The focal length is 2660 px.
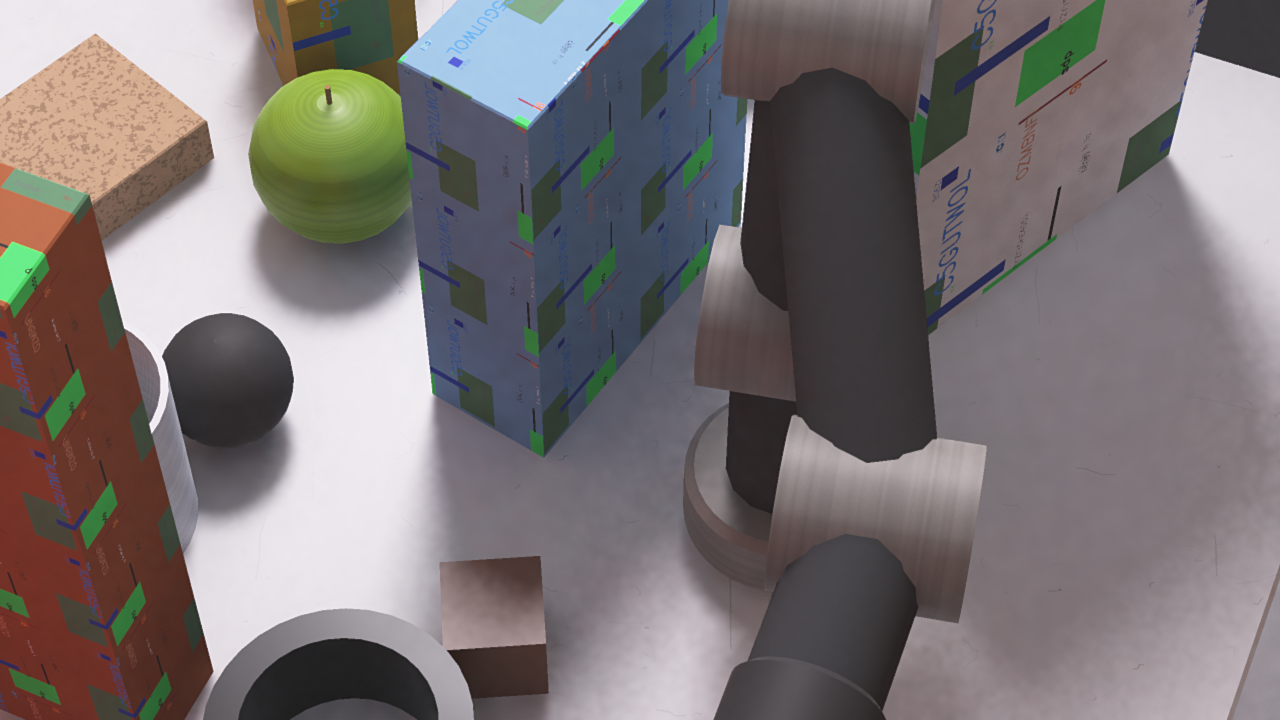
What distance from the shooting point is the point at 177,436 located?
3.478 feet

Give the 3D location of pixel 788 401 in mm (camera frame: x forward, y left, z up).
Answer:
(1004, -56, -16)

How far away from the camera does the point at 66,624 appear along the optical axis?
3.152 feet

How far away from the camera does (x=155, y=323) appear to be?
1.168 meters

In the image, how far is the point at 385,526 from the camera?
110.7 centimetres

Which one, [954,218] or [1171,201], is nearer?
[954,218]

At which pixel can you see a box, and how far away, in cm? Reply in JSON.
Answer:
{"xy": [562, 192], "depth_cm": 100.9}

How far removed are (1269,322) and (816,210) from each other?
0.346 m

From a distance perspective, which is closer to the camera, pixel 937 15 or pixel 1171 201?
pixel 937 15

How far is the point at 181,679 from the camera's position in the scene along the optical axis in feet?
3.395

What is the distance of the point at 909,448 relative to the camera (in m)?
0.901

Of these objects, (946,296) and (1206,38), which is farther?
(1206,38)

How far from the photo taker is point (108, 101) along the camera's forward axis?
47.58 inches

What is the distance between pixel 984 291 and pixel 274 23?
34.4cm

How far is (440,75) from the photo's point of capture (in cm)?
96.9

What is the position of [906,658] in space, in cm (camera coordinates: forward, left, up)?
(107.0, -10.7, -12.0)

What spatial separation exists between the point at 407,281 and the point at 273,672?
0.749 ft

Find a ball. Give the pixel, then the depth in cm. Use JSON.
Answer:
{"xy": [228, 379], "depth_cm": 108.8}

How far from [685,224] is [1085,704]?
0.264 metres
